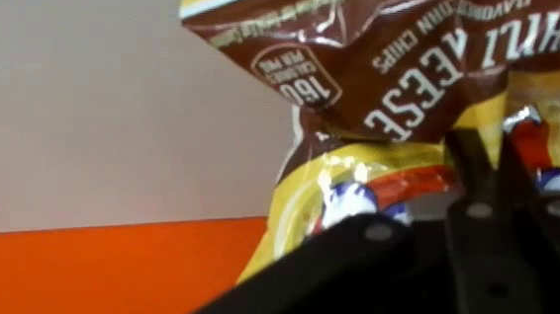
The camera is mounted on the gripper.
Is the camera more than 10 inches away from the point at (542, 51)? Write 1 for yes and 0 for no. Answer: 0
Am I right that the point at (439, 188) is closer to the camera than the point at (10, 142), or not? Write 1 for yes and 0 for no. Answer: 1
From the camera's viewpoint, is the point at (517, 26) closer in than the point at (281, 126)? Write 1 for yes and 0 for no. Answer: 1
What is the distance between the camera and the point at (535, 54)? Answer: 5.5 inches
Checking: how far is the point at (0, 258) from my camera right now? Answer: 16.3 inches
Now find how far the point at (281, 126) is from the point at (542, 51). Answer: 6.6 inches
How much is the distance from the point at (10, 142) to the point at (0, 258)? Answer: 4.7 inches
